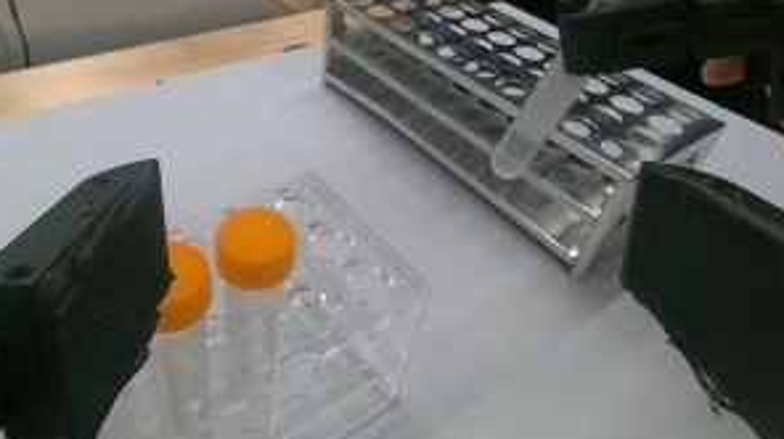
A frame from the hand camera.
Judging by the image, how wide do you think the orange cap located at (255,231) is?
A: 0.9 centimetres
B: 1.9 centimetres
B
